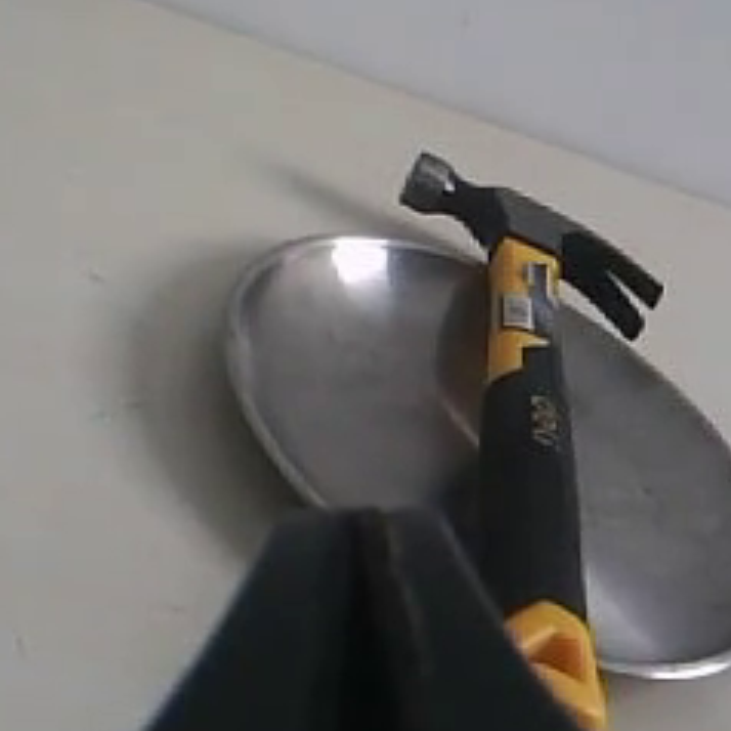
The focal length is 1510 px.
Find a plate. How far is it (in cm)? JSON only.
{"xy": [351, 330], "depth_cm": 51.6}
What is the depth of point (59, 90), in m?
0.581
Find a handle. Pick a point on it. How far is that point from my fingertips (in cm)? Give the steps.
Where the fingertips would meet: at (372, 620), depth: about 12.0 cm
Handle: at (529, 508), depth: about 40.9 cm
Ahead = object depth - fingertip depth = 40.9 - 12.0 = 28.9 cm
Right of the fingertips: about 4.7 cm
Down from the fingertips: about 4.7 cm
Distance = sqrt(ahead^2 + right^2 + down^2) = sqrt(28.9^2 + 4.7^2 + 4.7^2) = 29.7 cm
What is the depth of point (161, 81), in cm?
62.6
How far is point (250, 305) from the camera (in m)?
0.484
